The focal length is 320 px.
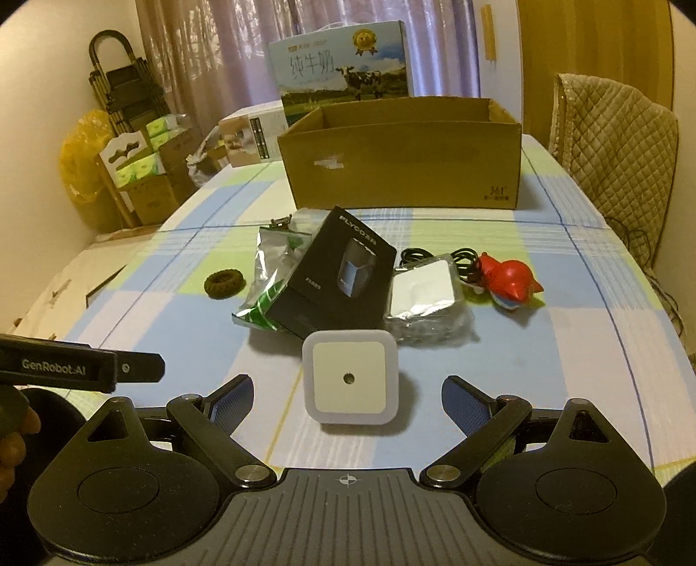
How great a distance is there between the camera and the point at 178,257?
46.8 centimetres

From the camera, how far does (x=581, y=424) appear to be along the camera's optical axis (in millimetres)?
68

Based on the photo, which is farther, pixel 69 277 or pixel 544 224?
pixel 69 277

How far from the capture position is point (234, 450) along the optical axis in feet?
0.209

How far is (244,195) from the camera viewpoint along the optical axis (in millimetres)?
597

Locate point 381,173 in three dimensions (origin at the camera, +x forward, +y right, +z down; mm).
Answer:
(422, 45, -176)

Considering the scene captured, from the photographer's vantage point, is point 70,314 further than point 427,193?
Yes

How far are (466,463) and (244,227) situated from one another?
50.3 centimetres

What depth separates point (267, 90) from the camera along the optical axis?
1.471 metres

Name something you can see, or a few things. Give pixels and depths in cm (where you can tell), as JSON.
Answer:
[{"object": "red bird-shaped toy", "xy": [511, 278], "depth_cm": 26.1}, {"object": "crumpled silver foil bag", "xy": [272, 271], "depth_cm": 32.1}, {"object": "black Flyco shaver box", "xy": [337, 278], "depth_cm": 25.8}, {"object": "coiled black cable", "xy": [460, 261]}, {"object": "white square night light", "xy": [349, 378], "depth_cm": 21.6}, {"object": "open cardboard box", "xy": [404, 170], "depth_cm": 41.2}]

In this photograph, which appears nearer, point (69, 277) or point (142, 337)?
point (142, 337)

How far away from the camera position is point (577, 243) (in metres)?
0.343

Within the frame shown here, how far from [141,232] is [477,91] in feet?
5.662

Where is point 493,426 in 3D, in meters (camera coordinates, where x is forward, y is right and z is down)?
(0.072, 0.037, 0.031)

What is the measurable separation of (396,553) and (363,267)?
0.835 ft

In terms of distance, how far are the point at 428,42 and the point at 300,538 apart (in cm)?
169.7

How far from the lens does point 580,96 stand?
1.654 feet

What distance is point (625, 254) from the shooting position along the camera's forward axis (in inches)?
12.31
